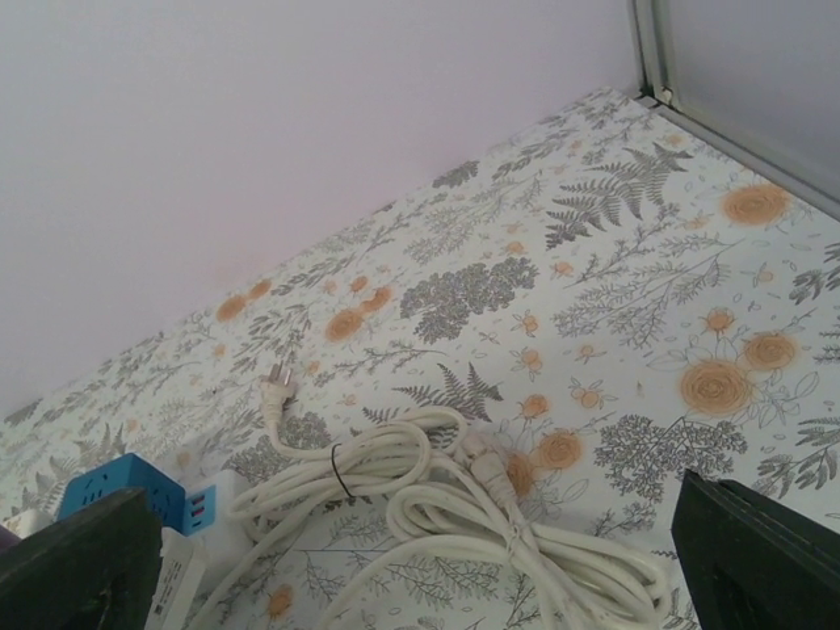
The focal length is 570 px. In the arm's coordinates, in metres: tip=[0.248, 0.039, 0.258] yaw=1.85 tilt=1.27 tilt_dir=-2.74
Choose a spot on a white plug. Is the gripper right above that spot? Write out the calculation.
White plug: at (276, 399)
Spot straight below the gripper: below the image
Error right in the image ≈ -0.239 m
Error up in the image ≈ 0.257 m
Image right, in the arm's axes = (cos(yaw), sin(yaw)) = (cos(1.85), sin(1.85)) = (-0.276, 0.961)
Image up, in the arm's axes = (-sin(yaw), cos(yaw)) = (-0.961, -0.276)
Move = error right * image right + error up * image up = -0.239 * (-0.276, 0.961) + 0.257 * (-0.961, -0.276) = (-0.181, -0.301) m
Target = tip + move = (0.248, 0.039) + (-0.181, -0.301) = (0.067, -0.262) m
Length of the move = sqrt((-0.181)^2 + (-0.301)^2) = 0.351 m
Lined up (within 0.02 m)? 0.351 >= 0.02, so no
